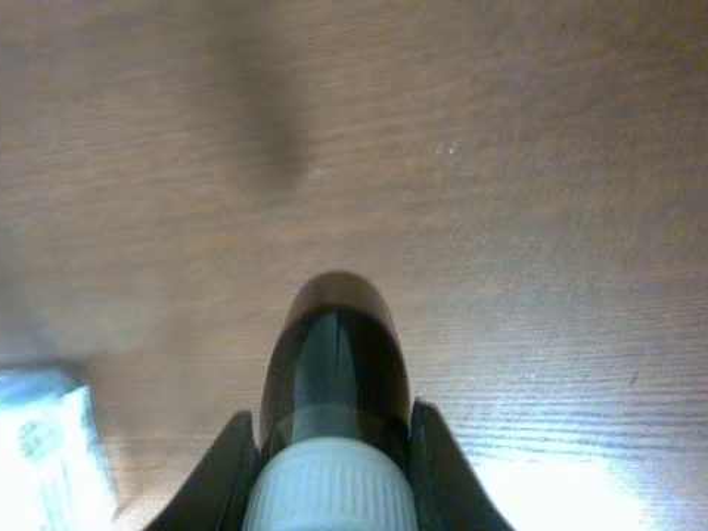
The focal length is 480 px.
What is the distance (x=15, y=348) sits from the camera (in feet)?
0.946

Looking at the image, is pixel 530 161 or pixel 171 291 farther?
pixel 171 291

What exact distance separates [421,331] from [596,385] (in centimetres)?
9.3

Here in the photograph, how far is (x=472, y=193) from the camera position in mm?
252

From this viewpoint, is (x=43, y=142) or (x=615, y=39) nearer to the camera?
(x=615, y=39)

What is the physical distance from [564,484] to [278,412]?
241mm

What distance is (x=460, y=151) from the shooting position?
0.250 m

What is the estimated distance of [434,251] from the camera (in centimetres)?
25.8

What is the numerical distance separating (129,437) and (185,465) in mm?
40

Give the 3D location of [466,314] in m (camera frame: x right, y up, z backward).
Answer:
(0.059, -0.026, -0.260)

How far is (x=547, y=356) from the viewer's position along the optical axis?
0.260m

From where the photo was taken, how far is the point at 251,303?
27.0 cm

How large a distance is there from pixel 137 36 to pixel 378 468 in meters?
0.275

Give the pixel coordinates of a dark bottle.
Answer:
[335, 347]

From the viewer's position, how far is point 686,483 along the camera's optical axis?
262 millimetres

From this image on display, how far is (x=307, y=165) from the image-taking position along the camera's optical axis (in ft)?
0.845

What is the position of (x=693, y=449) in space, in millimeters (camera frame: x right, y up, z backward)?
(171, -93, -259)

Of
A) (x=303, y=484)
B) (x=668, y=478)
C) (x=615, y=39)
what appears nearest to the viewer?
(x=303, y=484)
